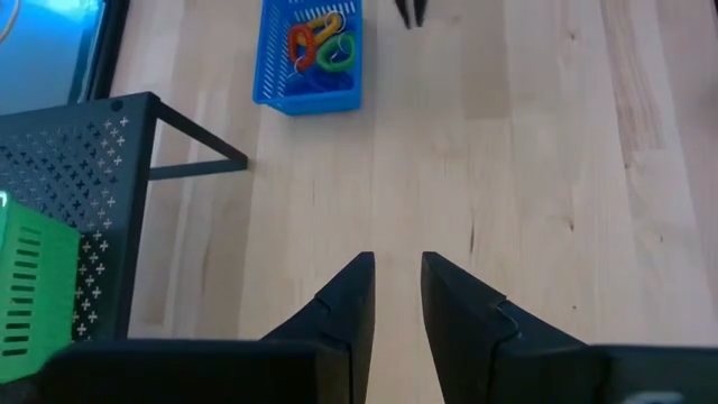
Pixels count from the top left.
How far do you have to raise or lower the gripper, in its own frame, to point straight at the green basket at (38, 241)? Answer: Down by 1.7 inches
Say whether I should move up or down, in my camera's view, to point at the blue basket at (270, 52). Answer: Up
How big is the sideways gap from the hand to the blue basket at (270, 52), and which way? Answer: Left by 4.5 inches
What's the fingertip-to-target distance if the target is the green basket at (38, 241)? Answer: 9.7 inches
